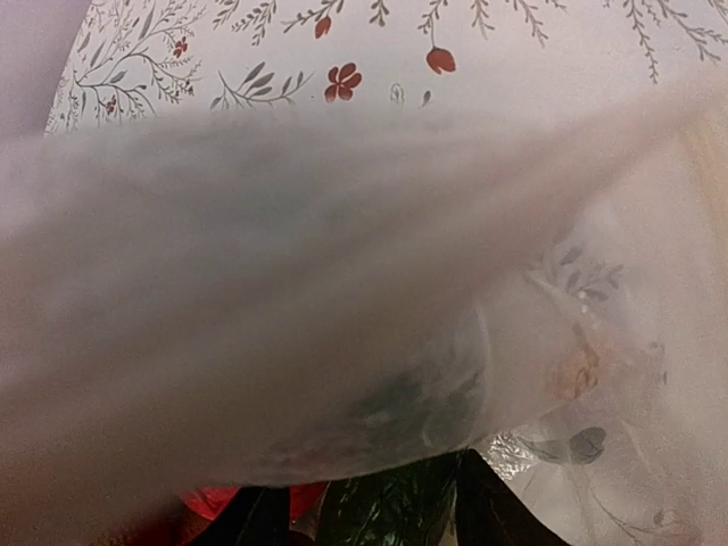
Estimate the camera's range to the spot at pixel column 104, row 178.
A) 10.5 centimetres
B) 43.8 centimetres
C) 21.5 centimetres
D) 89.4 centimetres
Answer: C
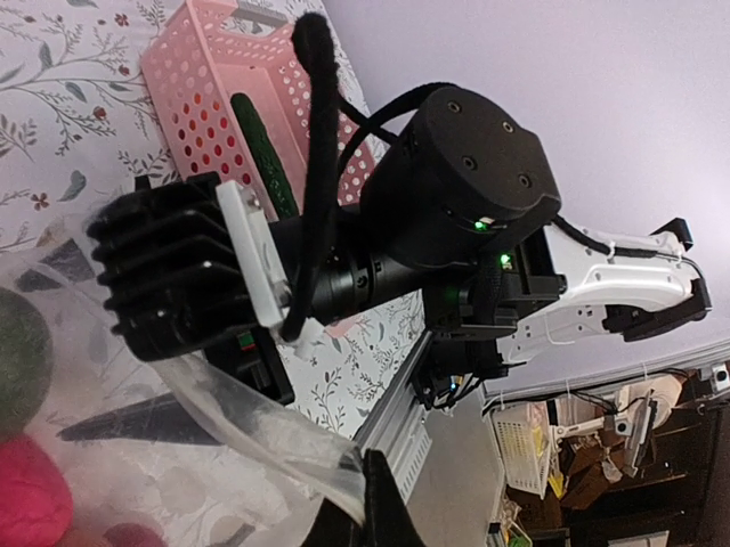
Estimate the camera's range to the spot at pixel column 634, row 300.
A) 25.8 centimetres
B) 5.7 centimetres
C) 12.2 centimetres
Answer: A
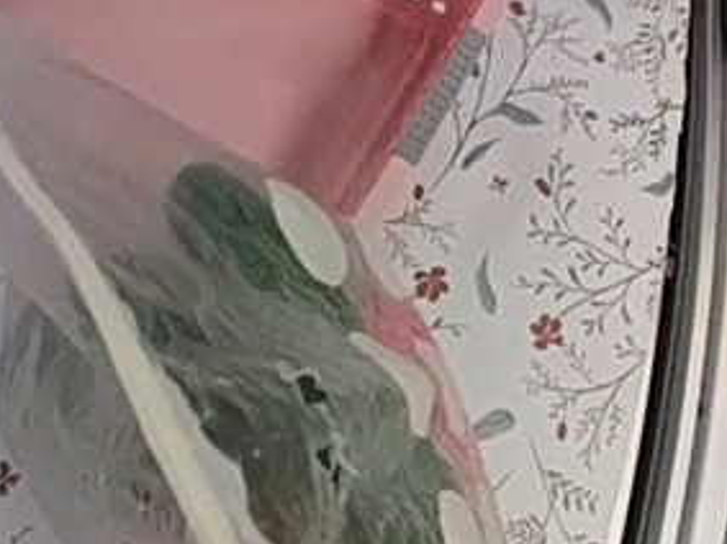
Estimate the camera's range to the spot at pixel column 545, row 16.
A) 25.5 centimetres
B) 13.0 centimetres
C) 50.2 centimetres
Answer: C
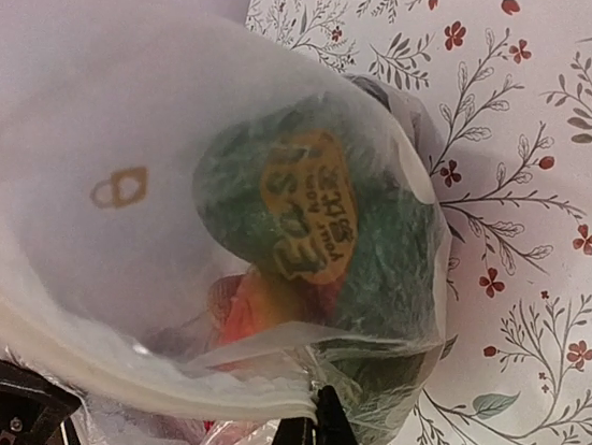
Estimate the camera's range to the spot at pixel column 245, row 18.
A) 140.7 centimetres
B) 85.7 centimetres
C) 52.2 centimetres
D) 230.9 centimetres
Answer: C
